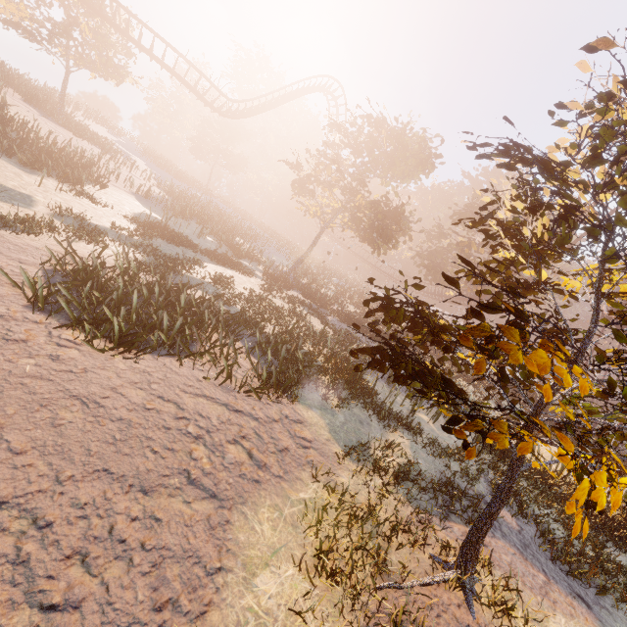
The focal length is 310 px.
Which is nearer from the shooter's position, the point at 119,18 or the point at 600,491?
the point at 600,491

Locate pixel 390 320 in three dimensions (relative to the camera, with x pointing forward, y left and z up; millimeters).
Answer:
(4719, -1158, -111)

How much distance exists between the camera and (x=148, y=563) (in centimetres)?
351

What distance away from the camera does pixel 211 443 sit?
18.1ft

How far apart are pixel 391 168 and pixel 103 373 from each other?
2432 centimetres

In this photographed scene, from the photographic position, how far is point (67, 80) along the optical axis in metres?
25.2

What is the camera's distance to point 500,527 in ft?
23.7

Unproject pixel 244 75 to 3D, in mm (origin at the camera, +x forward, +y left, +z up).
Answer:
(56500, 12448, 42816)

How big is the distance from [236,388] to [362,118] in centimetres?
2274

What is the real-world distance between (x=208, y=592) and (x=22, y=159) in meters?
21.1

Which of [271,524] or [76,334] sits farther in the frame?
[76,334]

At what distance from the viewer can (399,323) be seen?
4828 mm

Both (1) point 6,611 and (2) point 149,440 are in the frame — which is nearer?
(1) point 6,611

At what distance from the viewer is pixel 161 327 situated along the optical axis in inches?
327

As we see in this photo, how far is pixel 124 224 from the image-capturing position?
15.8 metres

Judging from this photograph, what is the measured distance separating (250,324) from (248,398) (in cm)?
483

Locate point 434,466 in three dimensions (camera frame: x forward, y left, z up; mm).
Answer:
(8641, -3335, -4226)

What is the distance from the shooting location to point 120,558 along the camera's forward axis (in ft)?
11.1

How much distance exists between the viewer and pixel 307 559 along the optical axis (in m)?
4.59

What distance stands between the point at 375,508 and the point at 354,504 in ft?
3.12

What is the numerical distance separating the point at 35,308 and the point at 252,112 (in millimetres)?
31046

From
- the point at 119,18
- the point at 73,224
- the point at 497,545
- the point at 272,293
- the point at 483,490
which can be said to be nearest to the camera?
the point at 497,545

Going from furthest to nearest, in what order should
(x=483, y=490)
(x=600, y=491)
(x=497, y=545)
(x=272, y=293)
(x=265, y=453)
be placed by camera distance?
(x=272, y=293), (x=483, y=490), (x=497, y=545), (x=265, y=453), (x=600, y=491)
